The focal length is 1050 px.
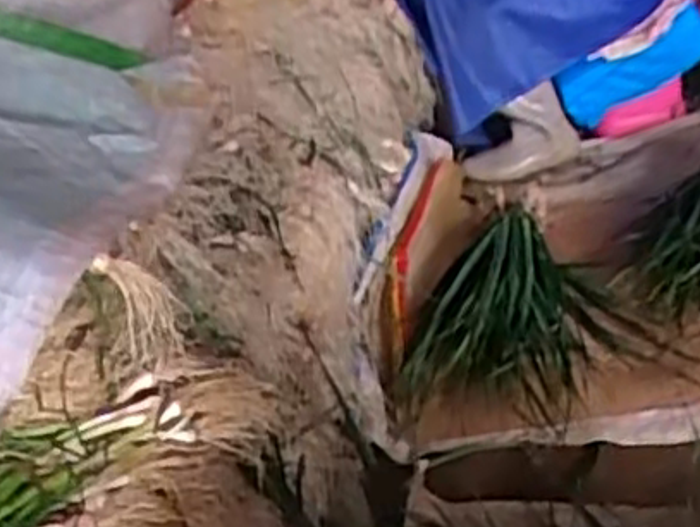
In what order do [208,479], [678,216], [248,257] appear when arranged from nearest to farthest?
[208,479] < [248,257] < [678,216]

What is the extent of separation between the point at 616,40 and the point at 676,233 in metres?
0.670

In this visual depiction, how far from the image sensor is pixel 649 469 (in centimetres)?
121.6

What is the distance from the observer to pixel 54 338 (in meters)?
0.688

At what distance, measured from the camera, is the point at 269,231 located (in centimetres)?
102.4

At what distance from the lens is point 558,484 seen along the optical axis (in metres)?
1.263

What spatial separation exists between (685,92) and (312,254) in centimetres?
151.9

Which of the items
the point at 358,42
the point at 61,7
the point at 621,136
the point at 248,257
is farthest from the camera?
the point at 621,136

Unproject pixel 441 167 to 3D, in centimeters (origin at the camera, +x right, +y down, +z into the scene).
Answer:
(15.7, -16.5, 180.7)

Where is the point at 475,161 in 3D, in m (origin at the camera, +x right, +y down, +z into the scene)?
(0.241, -0.197, 2.008)

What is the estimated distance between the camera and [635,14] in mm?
2137

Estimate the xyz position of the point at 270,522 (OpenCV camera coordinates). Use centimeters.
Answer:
(-7.0, 23.0, 94.0)

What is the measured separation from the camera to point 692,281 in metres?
1.499

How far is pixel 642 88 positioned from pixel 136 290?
1669 mm

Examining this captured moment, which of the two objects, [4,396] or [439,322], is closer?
[4,396]

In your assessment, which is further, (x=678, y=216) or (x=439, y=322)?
(x=678, y=216)

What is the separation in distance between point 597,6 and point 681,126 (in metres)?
0.356

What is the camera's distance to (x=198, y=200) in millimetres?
867

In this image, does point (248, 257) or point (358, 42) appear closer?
point (248, 257)

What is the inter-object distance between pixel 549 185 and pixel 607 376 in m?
0.727

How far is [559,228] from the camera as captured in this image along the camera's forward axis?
1.815 meters

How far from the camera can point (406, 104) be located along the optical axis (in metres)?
1.763

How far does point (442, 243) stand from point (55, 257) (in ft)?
3.922
